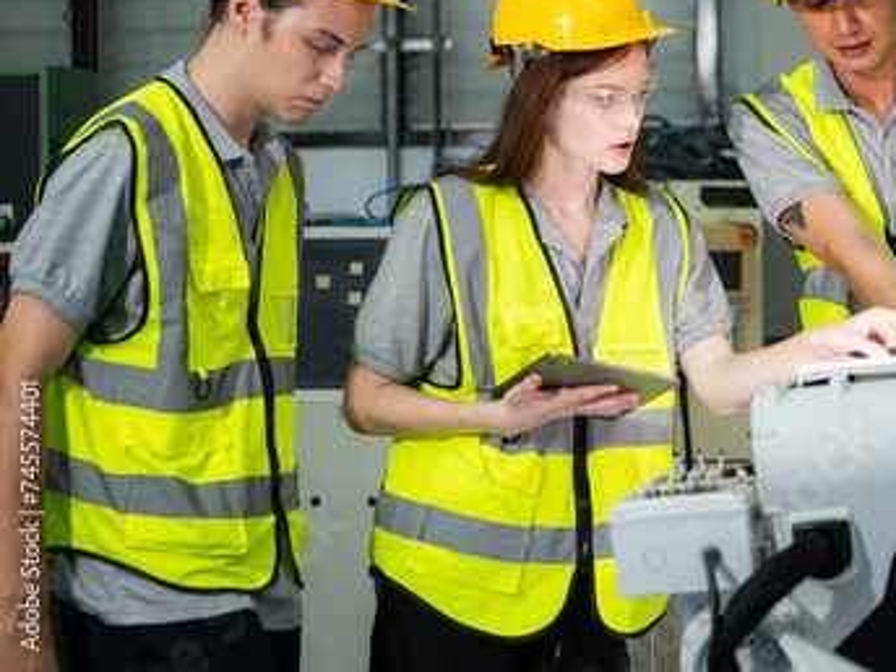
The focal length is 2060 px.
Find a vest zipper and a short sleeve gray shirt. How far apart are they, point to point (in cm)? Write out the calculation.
Vest zipper: pixel (272, 436), depth: about 274.0 cm
Short sleeve gray shirt: pixel (428, 303), depth: about 286.0 cm
Gap across the image: about 26.0 cm
Depth gap = 286.0 - 274.0 = 12.0 cm
Straight-line distance = sqrt(gap across the image^2 + depth gap^2) = sqrt(26.0^2 + 12.0^2) = 28.6 cm
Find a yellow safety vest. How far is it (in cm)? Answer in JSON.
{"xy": [183, 373], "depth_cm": 259.2}
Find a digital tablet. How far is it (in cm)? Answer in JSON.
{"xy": [589, 376], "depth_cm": 269.1}
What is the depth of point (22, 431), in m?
2.456
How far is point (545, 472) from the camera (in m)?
2.850
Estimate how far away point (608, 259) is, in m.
2.991
